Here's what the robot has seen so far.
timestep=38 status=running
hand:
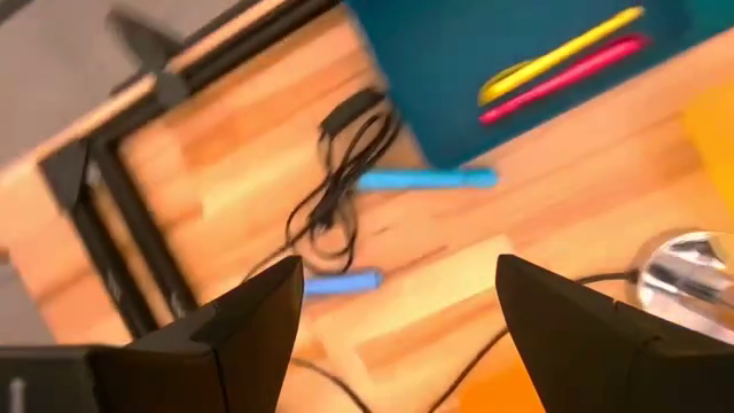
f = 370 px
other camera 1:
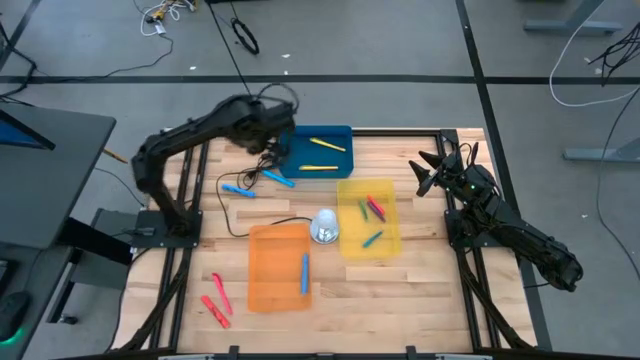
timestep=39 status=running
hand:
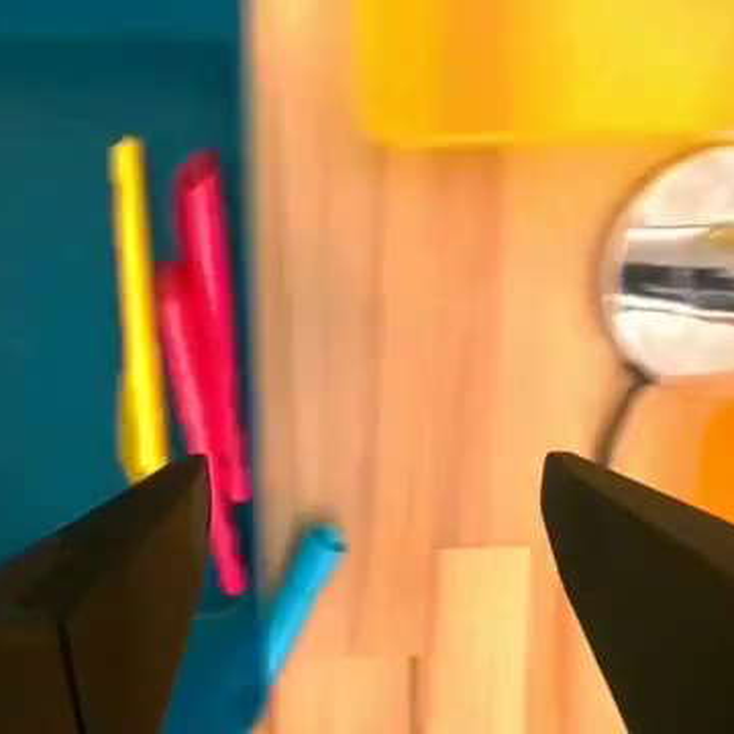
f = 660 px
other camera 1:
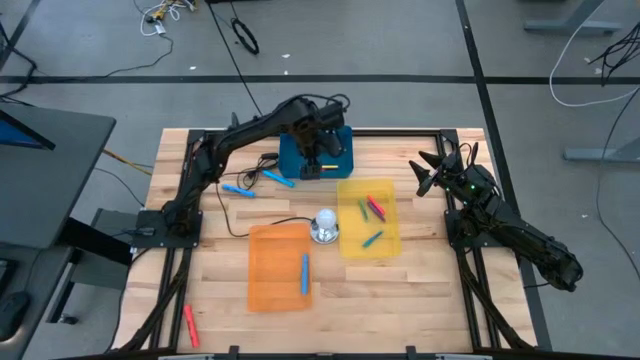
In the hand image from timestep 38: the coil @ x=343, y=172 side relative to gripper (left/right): left
